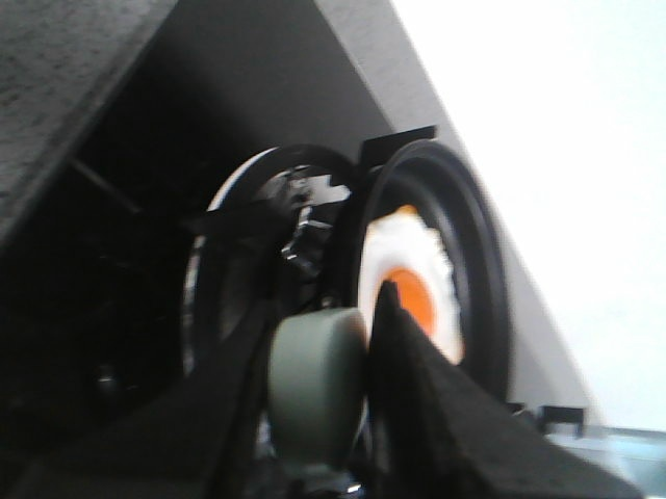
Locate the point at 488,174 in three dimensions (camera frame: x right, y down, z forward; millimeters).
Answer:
(169, -57, 560)

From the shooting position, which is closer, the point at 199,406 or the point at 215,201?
the point at 199,406

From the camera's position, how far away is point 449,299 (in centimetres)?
26.7

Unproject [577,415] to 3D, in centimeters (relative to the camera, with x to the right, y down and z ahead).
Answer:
(27.4, 21.3, 58.0)

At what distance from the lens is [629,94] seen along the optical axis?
1.407ft

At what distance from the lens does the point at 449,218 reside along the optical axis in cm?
28.8

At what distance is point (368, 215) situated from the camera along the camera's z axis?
18.5 cm

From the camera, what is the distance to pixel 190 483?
0.052 meters

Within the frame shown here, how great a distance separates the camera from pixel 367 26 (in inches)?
15.26

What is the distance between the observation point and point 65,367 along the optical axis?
175 millimetres

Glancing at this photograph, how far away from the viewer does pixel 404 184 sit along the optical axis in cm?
25.4

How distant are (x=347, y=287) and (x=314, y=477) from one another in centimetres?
8.0

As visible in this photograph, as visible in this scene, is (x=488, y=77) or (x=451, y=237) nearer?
(x=451, y=237)

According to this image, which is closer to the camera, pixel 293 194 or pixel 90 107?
pixel 90 107

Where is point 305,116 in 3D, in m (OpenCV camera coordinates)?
(-0.017, -0.066, 0.305)

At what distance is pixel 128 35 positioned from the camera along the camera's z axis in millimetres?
213

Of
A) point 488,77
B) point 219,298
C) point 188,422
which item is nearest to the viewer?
point 188,422

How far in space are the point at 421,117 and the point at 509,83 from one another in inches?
3.29

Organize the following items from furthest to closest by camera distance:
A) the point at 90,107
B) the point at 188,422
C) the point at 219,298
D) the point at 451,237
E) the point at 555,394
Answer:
1. the point at 555,394
2. the point at 451,237
3. the point at 219,298
4. the point at 90,107
5. the point at 188,422

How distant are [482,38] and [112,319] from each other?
14.41 inches

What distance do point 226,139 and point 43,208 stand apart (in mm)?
94

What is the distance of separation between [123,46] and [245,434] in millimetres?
183

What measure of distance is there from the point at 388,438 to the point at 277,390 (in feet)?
0.078
